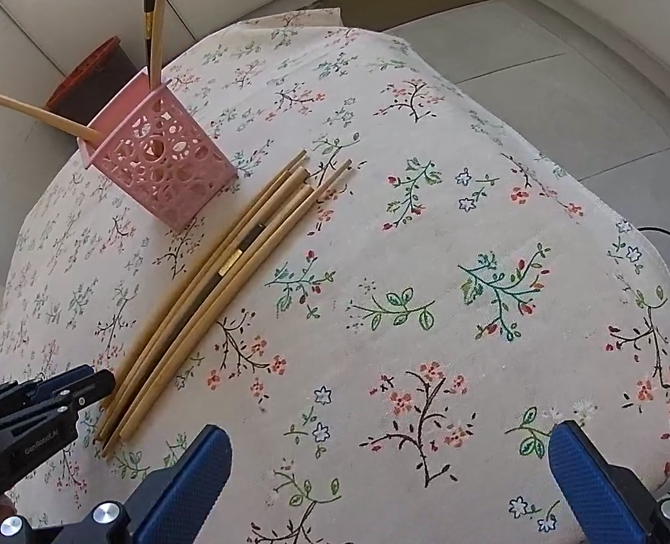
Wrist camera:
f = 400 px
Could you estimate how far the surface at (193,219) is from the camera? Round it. The depth is 11 inches.
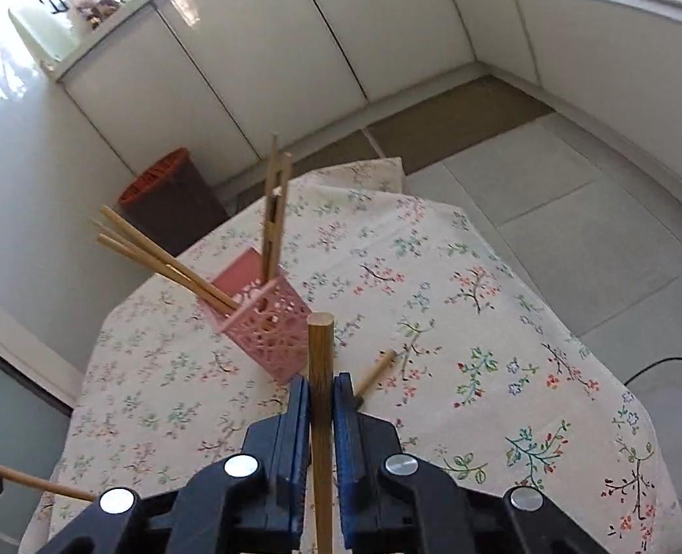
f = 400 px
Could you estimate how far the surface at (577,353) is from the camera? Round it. The depth is 11 inches.
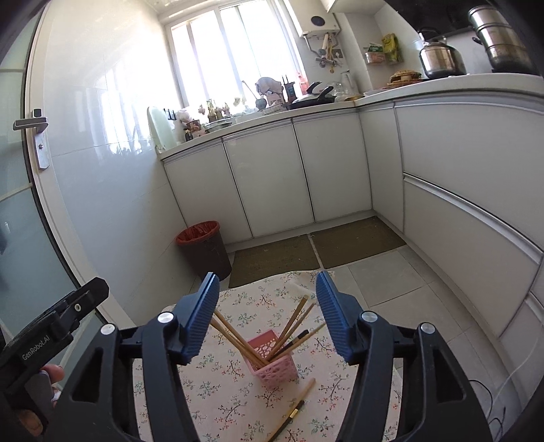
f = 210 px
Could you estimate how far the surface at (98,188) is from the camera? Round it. The depth is 23 inches.
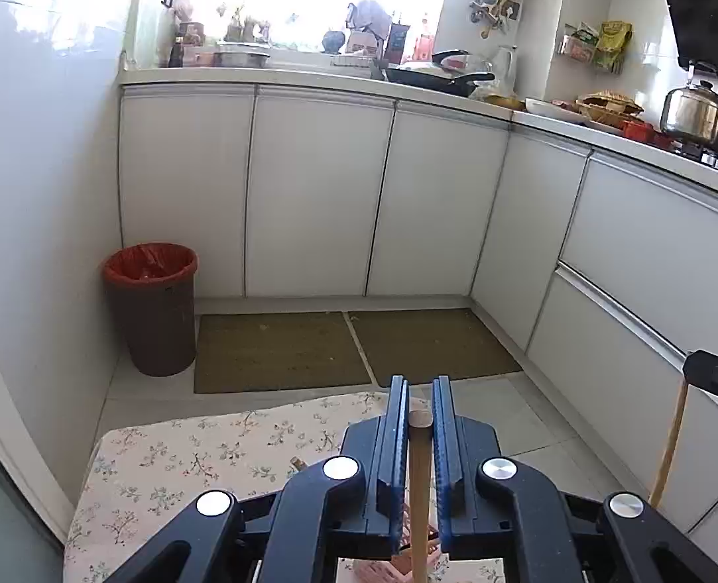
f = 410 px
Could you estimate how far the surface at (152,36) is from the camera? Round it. The depth is 38 inches.
